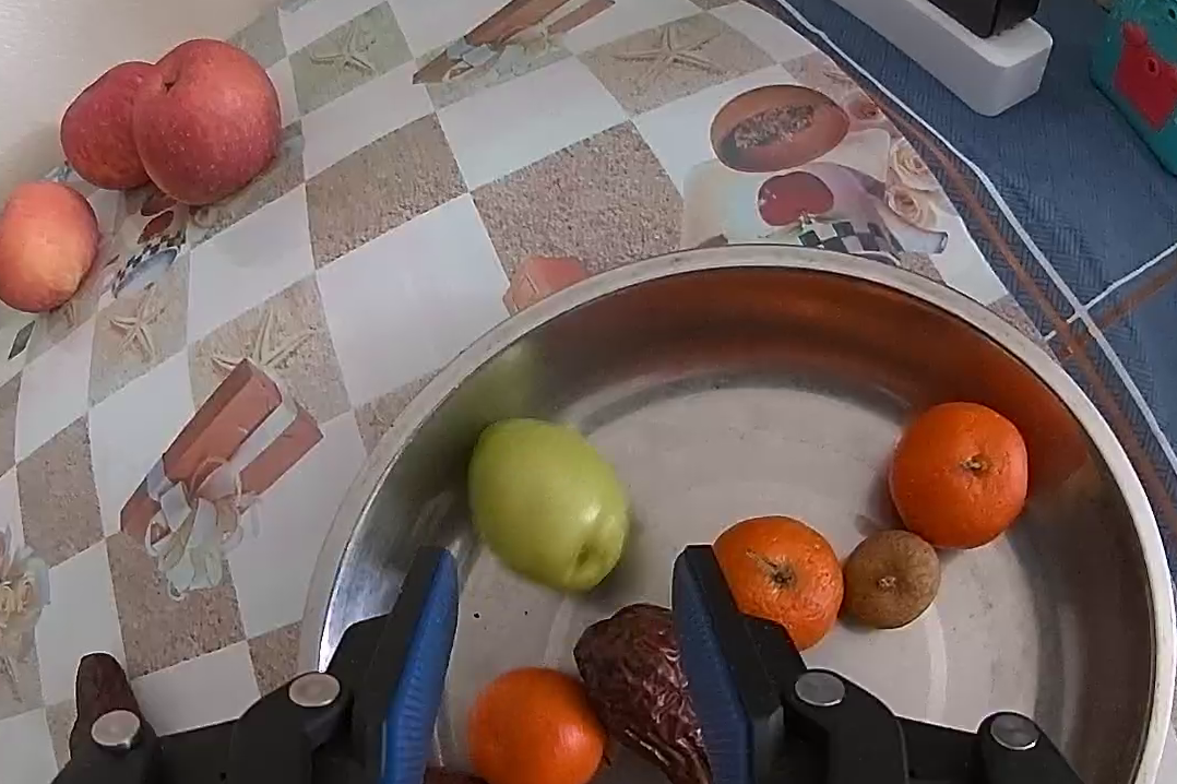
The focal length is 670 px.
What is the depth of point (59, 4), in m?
0.290
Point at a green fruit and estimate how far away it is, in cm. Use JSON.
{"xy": [547, 501], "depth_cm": 16.9}
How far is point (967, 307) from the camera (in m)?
0.158
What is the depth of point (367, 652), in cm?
9.0
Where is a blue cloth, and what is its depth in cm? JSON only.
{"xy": [1068, 205], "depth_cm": 18.6}
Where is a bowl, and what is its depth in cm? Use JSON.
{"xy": [740, 383], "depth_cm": 19.6}
